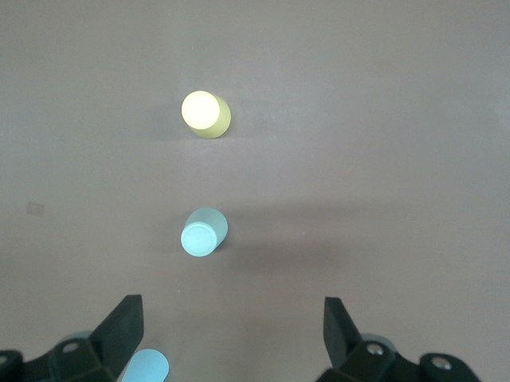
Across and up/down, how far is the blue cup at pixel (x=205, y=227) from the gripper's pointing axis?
Left: 6.5 cm, down: 3.0 cm.
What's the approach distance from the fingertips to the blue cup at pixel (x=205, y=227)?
31.1 cm.
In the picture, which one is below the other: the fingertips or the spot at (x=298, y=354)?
The spot at (x=298, y=354).
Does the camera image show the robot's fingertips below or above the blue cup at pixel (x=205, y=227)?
Below.
